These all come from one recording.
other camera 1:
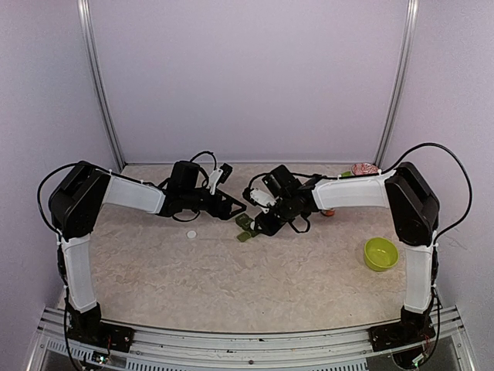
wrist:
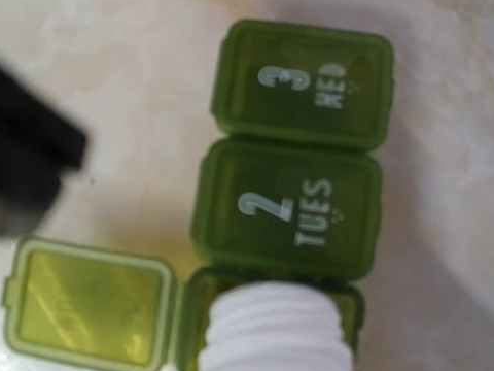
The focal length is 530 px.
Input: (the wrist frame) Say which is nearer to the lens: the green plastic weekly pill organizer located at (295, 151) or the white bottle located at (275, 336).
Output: The white bottle.
